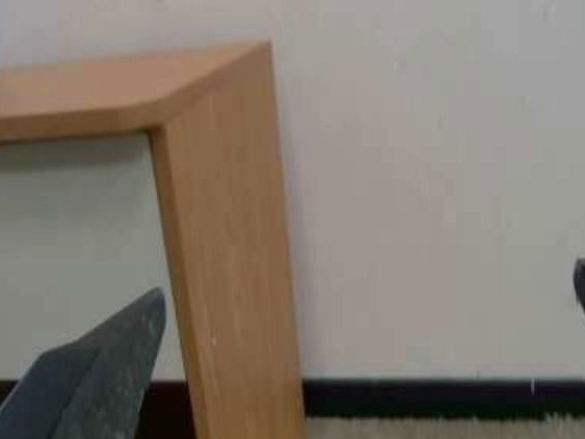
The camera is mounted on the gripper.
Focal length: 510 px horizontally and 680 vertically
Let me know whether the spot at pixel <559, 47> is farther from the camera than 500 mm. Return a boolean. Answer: True
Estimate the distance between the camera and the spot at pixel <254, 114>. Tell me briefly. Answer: Roughly 559 mm.
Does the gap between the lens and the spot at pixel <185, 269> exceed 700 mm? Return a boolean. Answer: False
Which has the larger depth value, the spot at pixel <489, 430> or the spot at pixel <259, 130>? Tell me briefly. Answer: The spot at pixel <489, 430> is the more distant one.
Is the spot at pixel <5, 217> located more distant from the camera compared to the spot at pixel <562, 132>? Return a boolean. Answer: False
